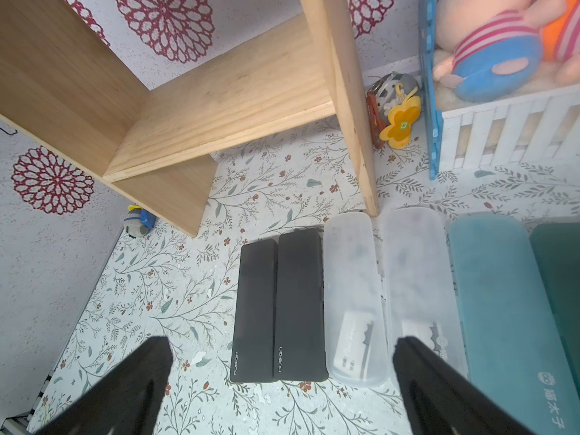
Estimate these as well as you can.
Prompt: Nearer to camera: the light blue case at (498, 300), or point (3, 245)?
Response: the light blue case at (498, 300)

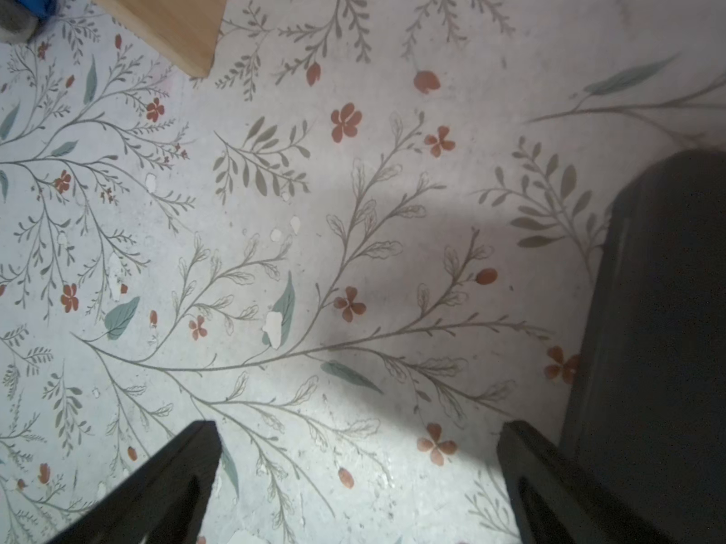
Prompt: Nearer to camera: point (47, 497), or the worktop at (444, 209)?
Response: the worktop at (444, 209)

